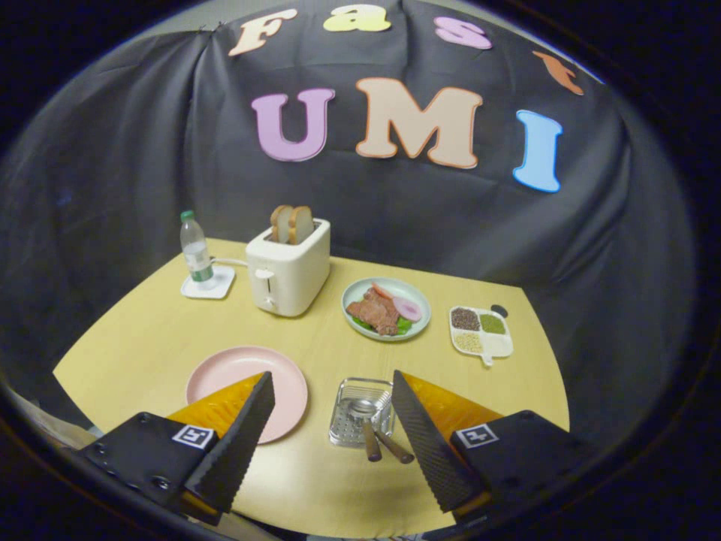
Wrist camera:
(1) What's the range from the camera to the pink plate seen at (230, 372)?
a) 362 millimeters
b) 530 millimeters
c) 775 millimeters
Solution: a
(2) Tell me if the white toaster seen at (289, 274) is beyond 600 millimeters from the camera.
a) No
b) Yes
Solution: a
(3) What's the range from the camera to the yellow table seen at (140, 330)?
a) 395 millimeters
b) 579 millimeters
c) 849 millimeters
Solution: a
